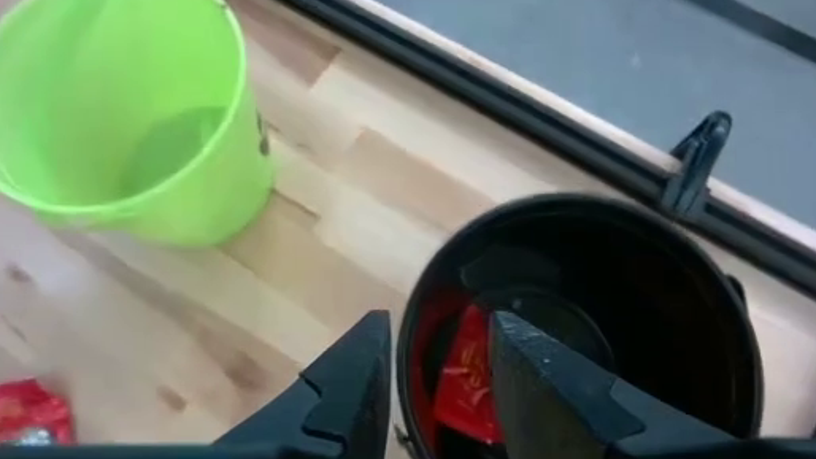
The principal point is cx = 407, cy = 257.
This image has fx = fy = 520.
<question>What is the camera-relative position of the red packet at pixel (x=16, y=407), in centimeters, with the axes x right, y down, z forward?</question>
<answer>-24.2, 9.7, 31.9</answer>
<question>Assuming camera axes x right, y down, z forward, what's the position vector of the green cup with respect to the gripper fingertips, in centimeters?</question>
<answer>-21.1, -10.0, 24.6</answer>
